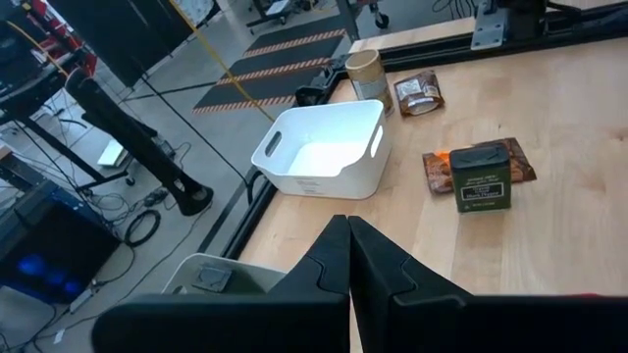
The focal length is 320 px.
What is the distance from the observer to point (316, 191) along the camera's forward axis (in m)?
0.493

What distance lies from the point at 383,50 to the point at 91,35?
16.334 ft

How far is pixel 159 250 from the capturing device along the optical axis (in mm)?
1978

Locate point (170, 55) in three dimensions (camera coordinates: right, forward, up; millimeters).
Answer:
(-2377, 5133, 2022)

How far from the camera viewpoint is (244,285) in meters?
0.370

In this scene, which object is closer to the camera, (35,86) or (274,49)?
(35,86)

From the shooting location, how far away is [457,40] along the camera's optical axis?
62.7cm

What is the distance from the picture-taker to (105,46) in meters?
4.357

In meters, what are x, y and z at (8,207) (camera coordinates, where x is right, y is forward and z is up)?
(-1.867, 1.908, -0.168)

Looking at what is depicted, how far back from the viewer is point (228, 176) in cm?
221.8

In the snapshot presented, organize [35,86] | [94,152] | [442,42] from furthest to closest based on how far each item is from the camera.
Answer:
[94,152] → [35,86] → [442,42]

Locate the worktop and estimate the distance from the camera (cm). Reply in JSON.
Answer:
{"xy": [549, 245], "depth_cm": 32.6}

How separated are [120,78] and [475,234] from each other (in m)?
5.363

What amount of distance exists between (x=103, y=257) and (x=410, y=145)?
2335 millimetres

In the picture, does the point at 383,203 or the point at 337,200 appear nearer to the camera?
the point at 383,203

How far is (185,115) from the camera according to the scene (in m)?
3.302

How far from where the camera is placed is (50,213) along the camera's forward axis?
189.2 cm

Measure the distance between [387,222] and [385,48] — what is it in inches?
18.31
